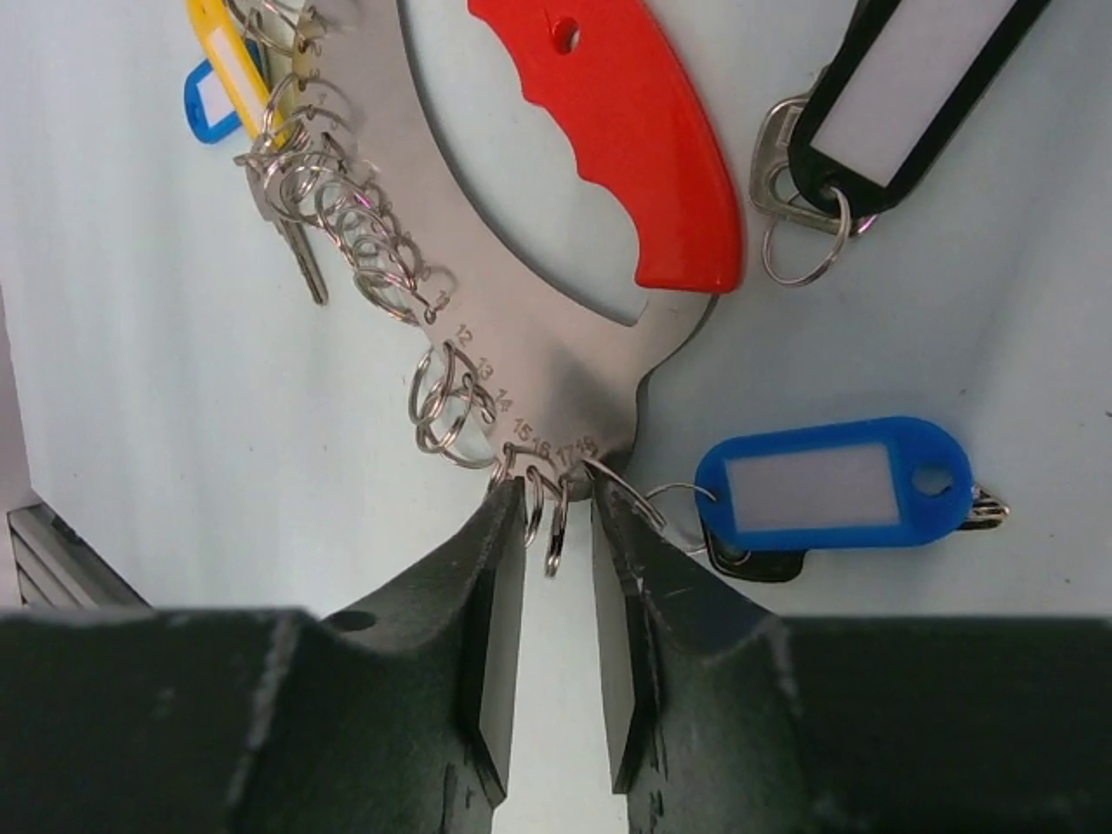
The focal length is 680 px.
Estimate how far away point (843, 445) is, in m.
0.122
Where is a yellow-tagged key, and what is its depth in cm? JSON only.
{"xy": [214, 26], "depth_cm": 19.3}
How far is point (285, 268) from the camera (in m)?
0.223
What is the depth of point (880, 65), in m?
0.110
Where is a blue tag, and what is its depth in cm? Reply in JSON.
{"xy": [886, 482], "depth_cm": 11.9}
